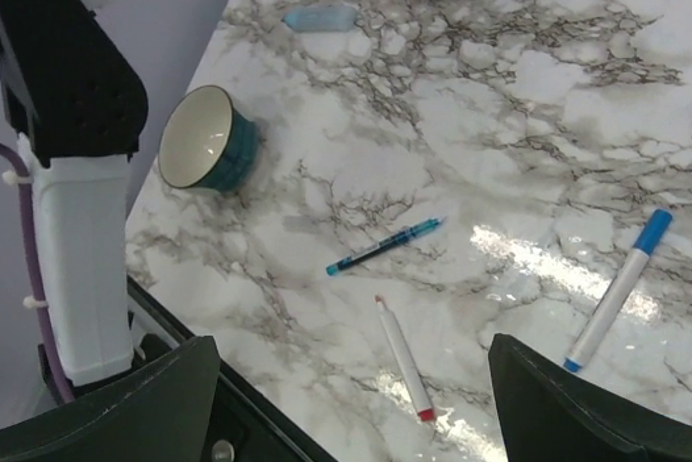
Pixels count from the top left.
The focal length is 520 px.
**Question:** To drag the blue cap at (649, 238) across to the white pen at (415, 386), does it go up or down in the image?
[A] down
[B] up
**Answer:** A

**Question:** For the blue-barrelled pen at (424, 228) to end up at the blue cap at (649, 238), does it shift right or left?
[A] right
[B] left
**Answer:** A

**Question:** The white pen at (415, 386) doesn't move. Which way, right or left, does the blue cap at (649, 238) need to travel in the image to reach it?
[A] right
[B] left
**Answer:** B

